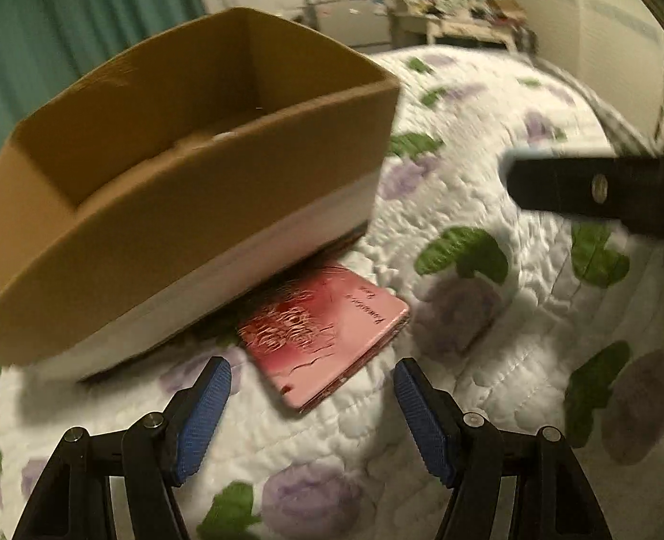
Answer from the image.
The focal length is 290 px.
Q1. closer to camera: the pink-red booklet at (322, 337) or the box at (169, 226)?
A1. box

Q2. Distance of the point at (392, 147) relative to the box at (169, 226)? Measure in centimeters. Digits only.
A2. 16.8

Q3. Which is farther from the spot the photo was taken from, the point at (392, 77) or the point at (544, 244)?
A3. point at (544, 244)

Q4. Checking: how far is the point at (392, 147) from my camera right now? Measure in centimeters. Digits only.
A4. 19.8

